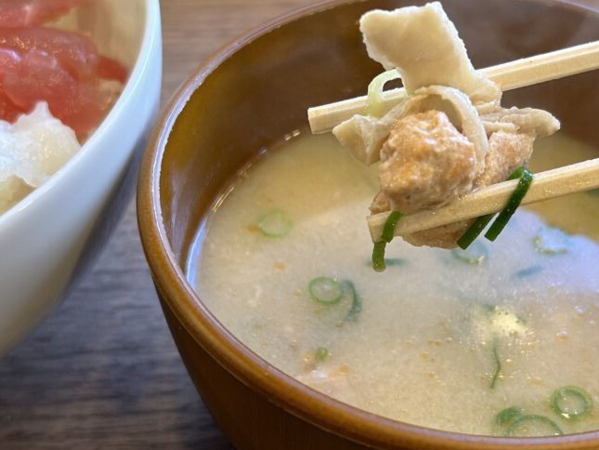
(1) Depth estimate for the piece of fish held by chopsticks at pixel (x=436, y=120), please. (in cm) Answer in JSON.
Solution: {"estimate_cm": 21.8}
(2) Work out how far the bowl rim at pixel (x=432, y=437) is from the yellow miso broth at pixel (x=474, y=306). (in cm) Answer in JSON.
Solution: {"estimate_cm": 7.0}
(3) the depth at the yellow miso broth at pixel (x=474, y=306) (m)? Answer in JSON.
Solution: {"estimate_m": 0.268}
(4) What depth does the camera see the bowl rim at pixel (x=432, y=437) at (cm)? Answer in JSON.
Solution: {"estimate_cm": 20.2}
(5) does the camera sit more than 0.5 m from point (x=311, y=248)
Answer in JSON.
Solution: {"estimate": false}
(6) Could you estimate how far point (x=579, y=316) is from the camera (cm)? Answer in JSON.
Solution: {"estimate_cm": 26.8}
